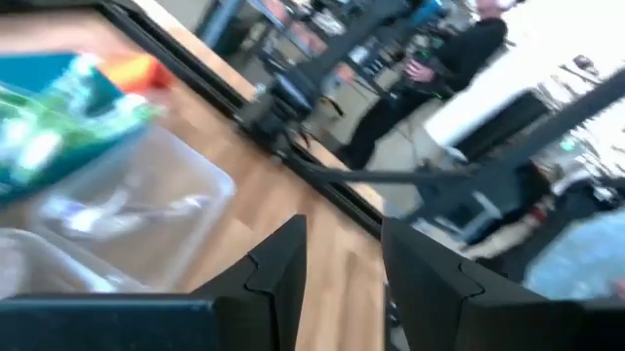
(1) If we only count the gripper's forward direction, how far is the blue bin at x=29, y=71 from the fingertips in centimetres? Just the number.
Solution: 25.4
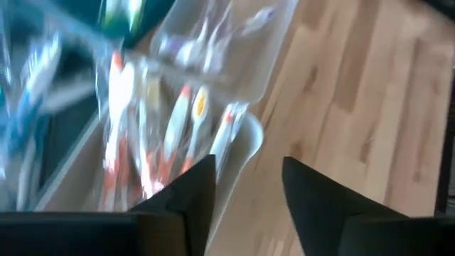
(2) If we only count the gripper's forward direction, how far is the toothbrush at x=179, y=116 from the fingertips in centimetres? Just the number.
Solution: 9.6
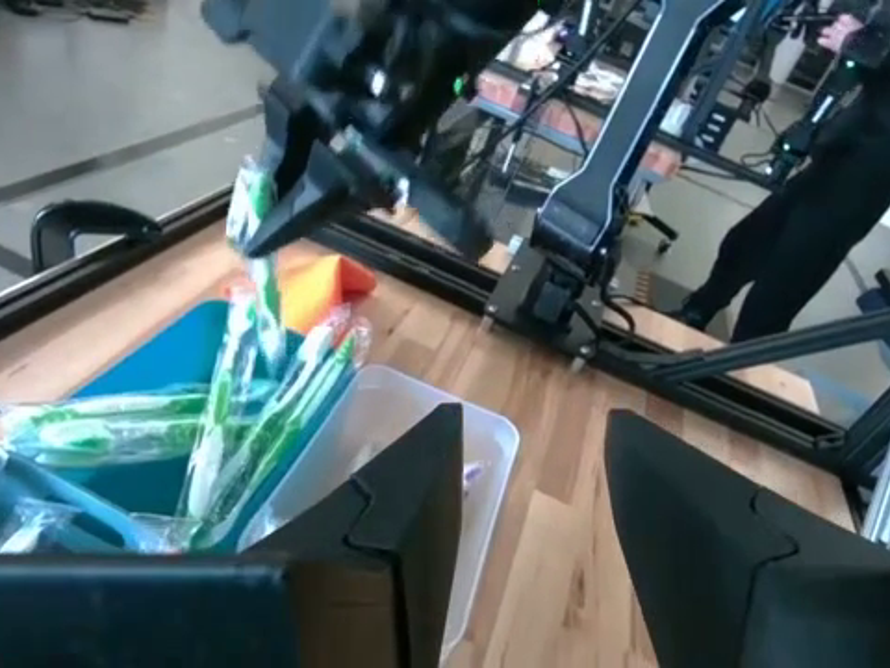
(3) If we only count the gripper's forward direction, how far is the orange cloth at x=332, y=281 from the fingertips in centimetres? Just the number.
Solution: 40.2
